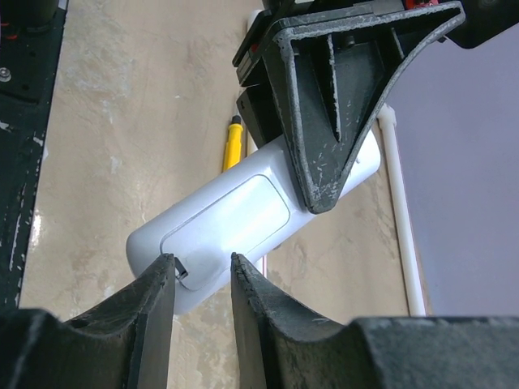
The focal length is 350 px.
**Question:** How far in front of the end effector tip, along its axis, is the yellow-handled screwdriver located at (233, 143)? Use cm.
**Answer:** 28.4

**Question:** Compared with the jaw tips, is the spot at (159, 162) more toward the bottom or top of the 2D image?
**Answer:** top

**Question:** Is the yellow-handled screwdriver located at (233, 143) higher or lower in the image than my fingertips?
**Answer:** higher

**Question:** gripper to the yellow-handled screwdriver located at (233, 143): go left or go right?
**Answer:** right

